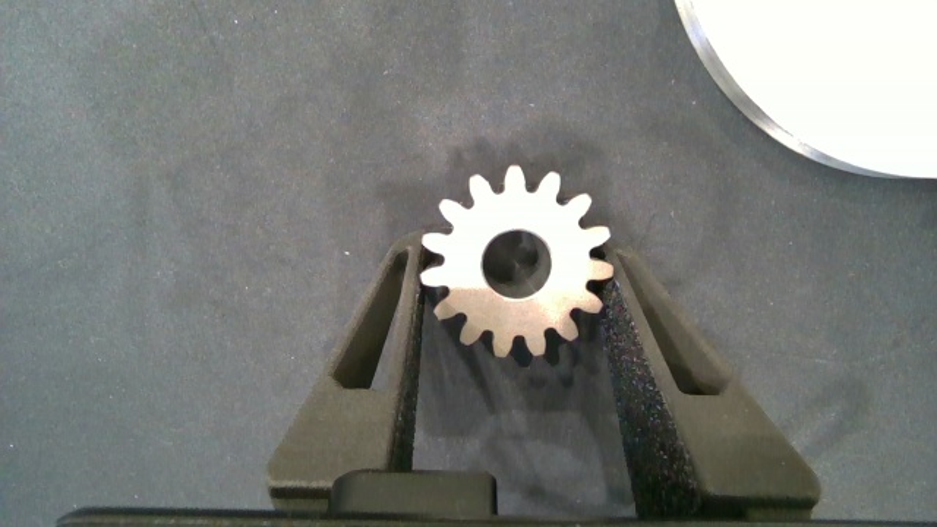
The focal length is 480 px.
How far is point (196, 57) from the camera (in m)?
0.122
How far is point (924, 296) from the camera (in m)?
0.132
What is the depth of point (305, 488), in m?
0.064
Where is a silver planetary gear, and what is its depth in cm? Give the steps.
Position in the image: (519, 212)
Endpoints: (463, 313), (586, 196)
Size in pixels = √((586 − 463)² + (313 − 196)²) = 170 px
Physical size ≈ 3.9 cm
Depth = focal length × physical size / size in pixels = 480 × 3.9 / 170 = 11.0 cm
